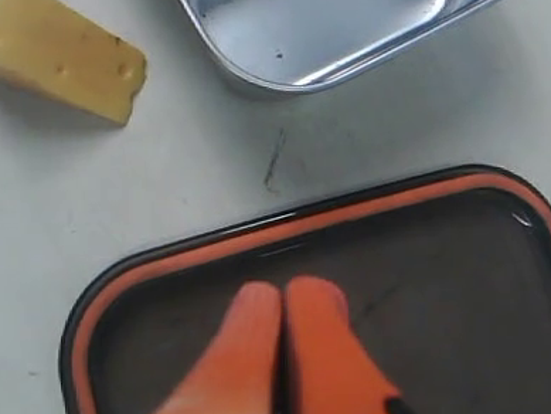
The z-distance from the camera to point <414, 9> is 32.6 centimeters.
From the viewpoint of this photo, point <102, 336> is 28.8 centimeters away.
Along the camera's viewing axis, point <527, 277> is 31.7 centimeters out.
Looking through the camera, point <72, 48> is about 28.0 centimeters away.
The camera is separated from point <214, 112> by 30.7 centimeters.
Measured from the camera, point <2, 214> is 29.0 centimeters away.
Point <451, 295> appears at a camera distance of 31.2 centimeters.
